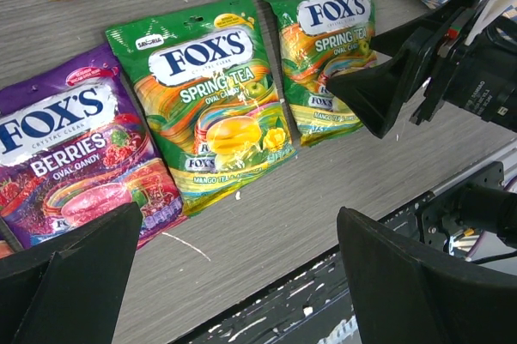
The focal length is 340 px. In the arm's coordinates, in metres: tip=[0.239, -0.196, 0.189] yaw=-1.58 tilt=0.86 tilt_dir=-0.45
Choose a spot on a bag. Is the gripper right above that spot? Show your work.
Bag: pixel (62, 150)
Going straight down, the gripper lands at: (158, 172)
Offset right in the picture ≈ -0.072 m
Offset up in the picture ≈ 0.020 m
Picture right, in the arm's axes = (cos(yaw), sin(yaw)) = (cos(-1.58), sin(-1.58)) = (-0.009, -1.000)
Picture up, in the arm's axes = (-sin(yaw), cos(yaw)) = (1.000, -0.009)
Move = offset right × picture right + offset up × picture up = -0.072 × (-0.009, -1.000) + 0.020 × (1.000, -0.009) = (0.021, 0.072) m
Goal = tip + move = (0.239, -0.196) + (0.021, 0.072) = (0.260, -0.124) m
Length of the move = √(0.021² + 0.072²) = 0.075 m
Lined up (within 0.02 m)? 0.075 ≥ 0.02, so no
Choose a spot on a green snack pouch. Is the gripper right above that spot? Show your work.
Green snack pouch: pixel (195, 62)
Going straight down, the gripper lands at: (158, 172)
Offset right in the picture ≈ 0.030 m
Offset up in the picture ≈ 0.092 m
Picture right, in the arm's axes = (cos(yaw), sin(yaw)) = (cos(-1.58), sin(-1.58)) = (-0.009, -1.000)
Picture up, in the arm's axes = (-sin(yaw), cos(yaw)) = (1.000, -0.009)
Move = offset right × picture right + offset up × picture up = 0.030 × (-0.009, -1.000) + 0.092 × (1.000, -0.009) = (0.092, -0.031) m
Goal = tip + move = (0.239, -0.196) + (0.092, -0.031) = (0.331, -0.227) m
Length of the move = √(0.092² + (-0.031)²) = 0.097 m
Lined up (within 0.02 m)? 0.097 ≥ 0.02, so no
